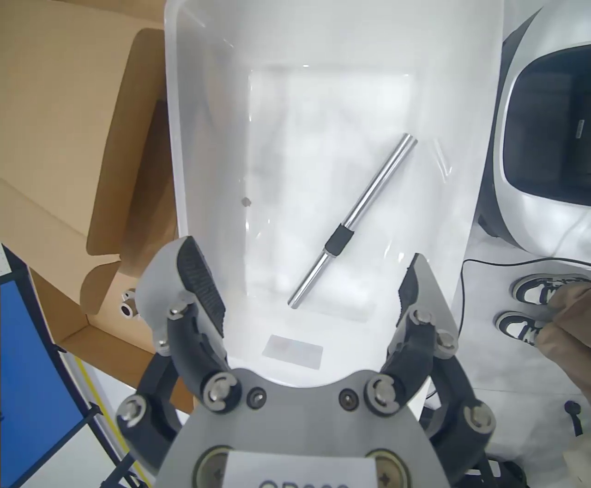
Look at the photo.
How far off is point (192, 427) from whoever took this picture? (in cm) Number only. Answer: 5.5
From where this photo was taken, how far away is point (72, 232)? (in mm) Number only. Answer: 205
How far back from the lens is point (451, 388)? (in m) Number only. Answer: 0.070
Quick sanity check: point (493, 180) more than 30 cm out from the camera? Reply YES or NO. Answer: YES
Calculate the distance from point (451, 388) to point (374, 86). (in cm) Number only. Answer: 22.9
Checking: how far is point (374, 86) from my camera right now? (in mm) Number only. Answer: 193
